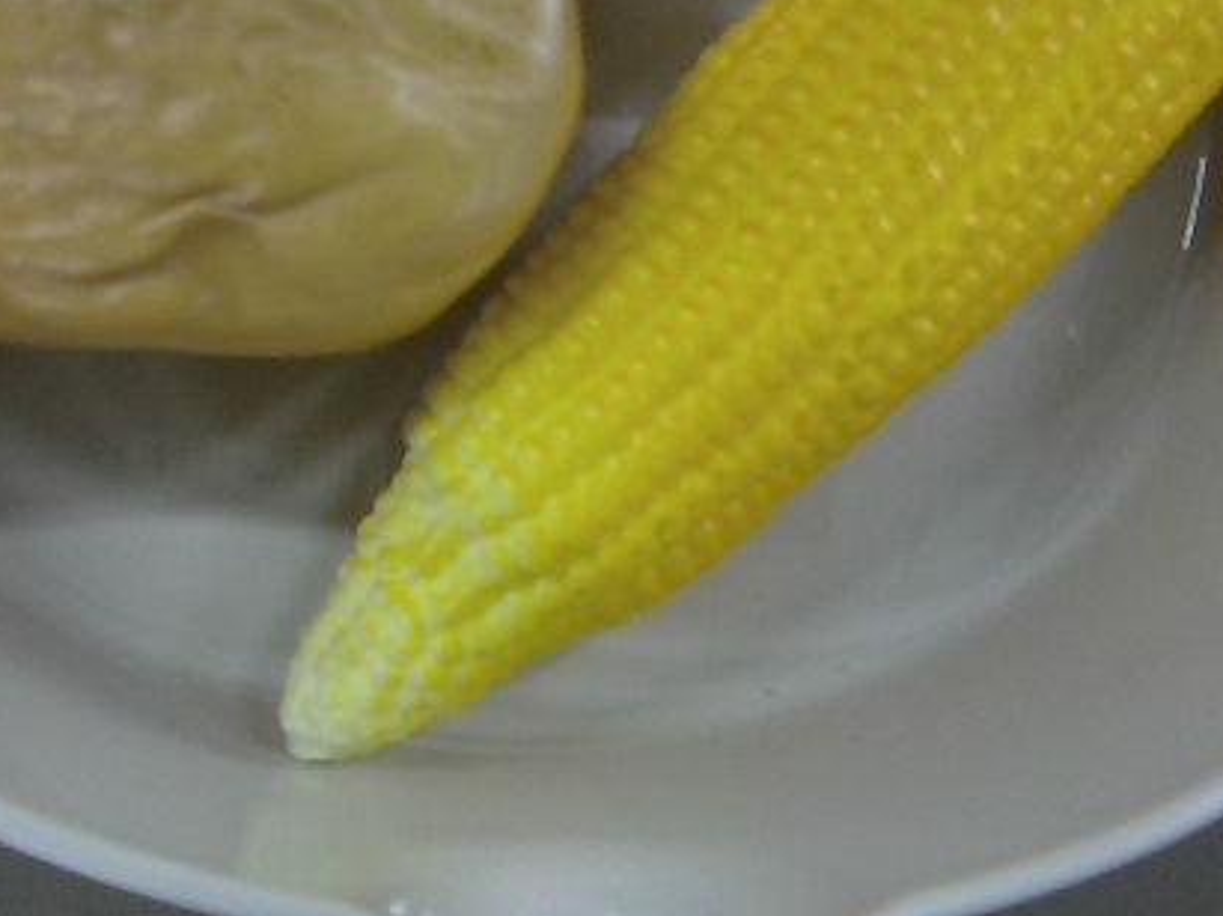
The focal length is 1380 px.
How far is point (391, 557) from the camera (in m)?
0.17
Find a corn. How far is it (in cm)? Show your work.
Location: (1007, 25)
Endpoints: (684, 83), (960, 349)
Span in pixels = √((960 - 684)² + (349 - 83)²) = 383 px
True span ≈ 4.6 cm
Distance from the camera = focal length · true span / span in pixels = 1380 · 4.6 / 383 = 16.6 cm
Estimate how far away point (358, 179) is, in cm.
14.2
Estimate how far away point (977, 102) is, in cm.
15.9
